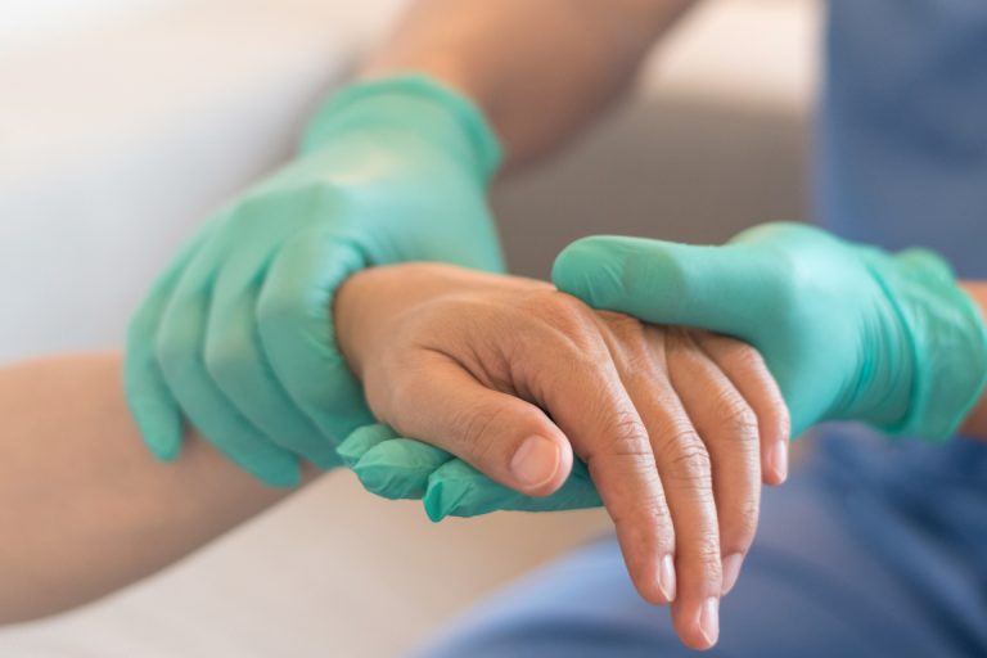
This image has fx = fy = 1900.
Prompt: How wide is the teal rubber glove at x=294, y=269, so I know how far to open the claw? Use inches.
Response: about 3.7 in

